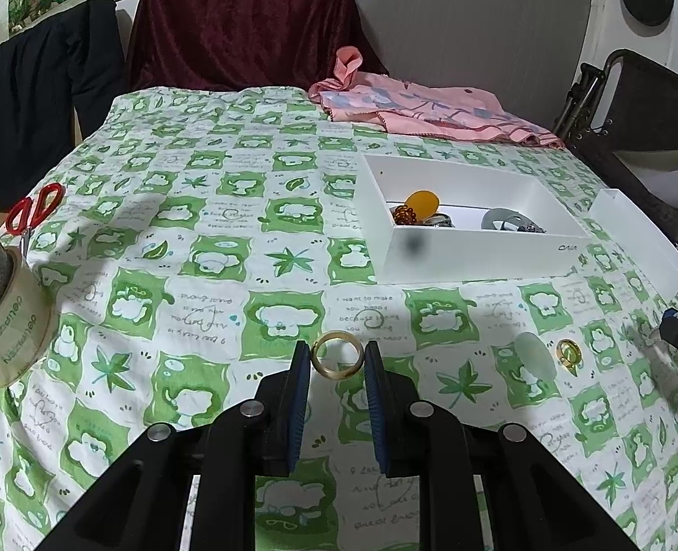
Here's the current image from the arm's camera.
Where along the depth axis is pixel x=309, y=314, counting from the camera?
0.171 m

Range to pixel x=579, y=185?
0.388 m

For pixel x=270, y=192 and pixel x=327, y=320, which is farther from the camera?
pixel x=270, y=192

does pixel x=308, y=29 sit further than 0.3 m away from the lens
yes

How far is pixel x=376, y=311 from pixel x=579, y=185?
0.470 m

